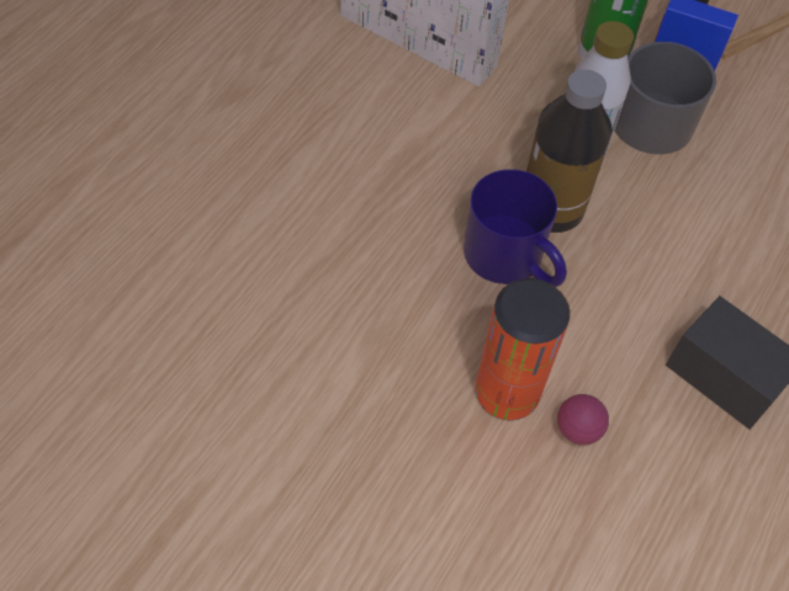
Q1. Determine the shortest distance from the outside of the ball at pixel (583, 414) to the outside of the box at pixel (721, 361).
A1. 7.8 cm

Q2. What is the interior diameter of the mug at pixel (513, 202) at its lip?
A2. 7.0 cm

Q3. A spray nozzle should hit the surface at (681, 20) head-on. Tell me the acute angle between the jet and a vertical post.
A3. 89 degrees

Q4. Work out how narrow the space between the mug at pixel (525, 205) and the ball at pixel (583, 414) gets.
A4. 9.7 cm

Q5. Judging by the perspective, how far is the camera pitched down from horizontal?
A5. 58 degrees

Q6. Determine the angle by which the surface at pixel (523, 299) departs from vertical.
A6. 90 degrees

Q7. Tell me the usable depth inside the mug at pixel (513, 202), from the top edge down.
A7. 6.3 cm

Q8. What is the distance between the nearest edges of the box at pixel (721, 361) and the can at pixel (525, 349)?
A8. 10.9 cm

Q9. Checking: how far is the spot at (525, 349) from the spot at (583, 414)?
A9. 9.9 cm

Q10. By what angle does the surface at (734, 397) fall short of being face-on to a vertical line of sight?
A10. 90 degrees

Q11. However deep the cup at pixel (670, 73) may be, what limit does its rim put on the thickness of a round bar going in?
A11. 7.7 cm

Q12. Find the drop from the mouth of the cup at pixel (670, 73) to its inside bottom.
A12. 6.3 cm

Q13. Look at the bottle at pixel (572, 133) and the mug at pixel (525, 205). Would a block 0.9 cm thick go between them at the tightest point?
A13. nope

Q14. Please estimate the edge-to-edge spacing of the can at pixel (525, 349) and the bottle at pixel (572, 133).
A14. 14.1 cm

